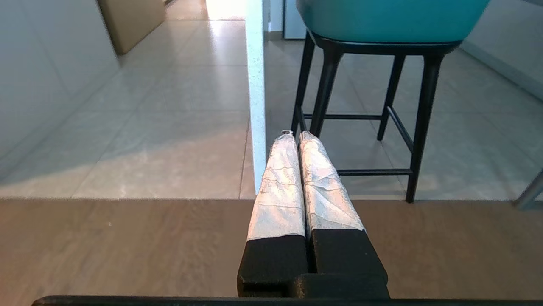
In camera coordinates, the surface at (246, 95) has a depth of 1.6 m.
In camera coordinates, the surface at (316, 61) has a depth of 2.0 m.
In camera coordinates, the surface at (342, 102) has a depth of 1.6 m.
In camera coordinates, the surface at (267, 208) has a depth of 0.1 m.
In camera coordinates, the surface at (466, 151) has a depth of 1.2 m.
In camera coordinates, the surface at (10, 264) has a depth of 0.8 m.
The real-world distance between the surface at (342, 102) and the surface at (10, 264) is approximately 1.5 m.
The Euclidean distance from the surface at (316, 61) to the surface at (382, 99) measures 0.6 m.
